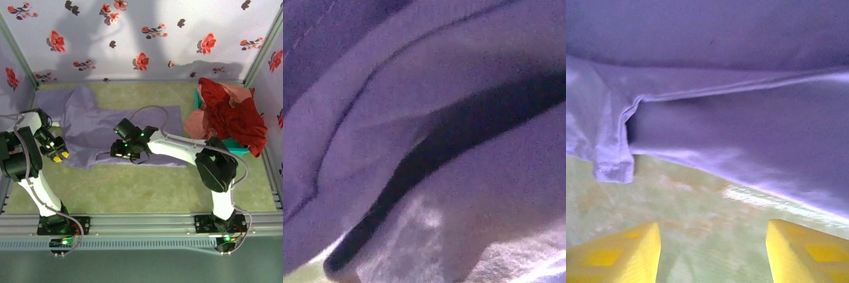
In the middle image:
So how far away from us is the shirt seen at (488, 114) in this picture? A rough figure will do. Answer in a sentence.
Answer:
The distance between the lens and the shirt seen at (488, 114) is 8 cm.
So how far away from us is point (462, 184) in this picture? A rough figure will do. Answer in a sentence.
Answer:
The distance between the lens and point (462, 184) is 8 cm.
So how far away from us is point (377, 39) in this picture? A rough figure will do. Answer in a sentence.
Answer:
The distance between the lens and point (377, 39) is 7 cm.
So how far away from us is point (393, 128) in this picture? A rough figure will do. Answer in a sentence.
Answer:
The distance between the lens and point (393, 128) is 7 cm.
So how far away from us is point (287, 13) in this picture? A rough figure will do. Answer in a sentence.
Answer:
The distance between the lens and point (287, 13) is 7 cm.
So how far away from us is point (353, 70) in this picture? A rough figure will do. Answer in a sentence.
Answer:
The distance between the lens and point (353, 70) is 7 cm.
